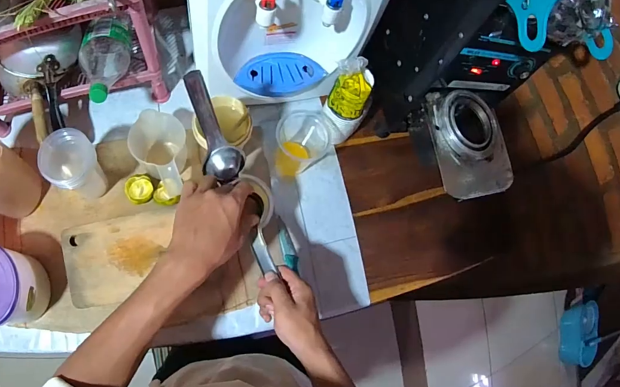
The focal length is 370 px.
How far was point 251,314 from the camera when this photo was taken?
1.996ft

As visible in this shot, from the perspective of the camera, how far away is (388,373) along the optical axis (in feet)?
4.66

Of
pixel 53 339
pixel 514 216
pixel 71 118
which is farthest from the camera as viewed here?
pixel 514 216

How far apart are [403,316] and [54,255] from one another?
136.3 cm

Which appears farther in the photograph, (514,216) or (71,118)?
(514,216)

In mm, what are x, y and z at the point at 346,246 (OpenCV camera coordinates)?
(70, 98, 688)

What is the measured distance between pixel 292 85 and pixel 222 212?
1.047 feet

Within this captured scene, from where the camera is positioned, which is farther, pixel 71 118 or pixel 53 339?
pixel 71 118

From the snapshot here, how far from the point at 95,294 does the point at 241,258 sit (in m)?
0.27

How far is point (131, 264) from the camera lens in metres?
0.57

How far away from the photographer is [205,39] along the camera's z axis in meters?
0.49

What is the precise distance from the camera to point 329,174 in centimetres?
71.9

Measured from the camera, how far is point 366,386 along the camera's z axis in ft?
4.61

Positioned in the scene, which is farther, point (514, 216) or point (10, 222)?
point (514, 216)

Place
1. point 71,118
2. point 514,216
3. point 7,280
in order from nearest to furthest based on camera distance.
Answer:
point 7,280 → point 71,118 → point 514,216

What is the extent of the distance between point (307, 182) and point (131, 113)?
381mm

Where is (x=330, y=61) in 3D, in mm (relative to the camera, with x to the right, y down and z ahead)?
(44, -240, 647)

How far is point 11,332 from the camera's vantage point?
484 mm

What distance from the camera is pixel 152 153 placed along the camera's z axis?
2.161 ft

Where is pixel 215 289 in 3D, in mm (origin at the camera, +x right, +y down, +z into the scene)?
(-161, 174, 625)

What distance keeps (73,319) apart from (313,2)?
2.231ft

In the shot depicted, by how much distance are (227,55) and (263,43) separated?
3.58 inches

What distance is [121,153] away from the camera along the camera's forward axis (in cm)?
62.8
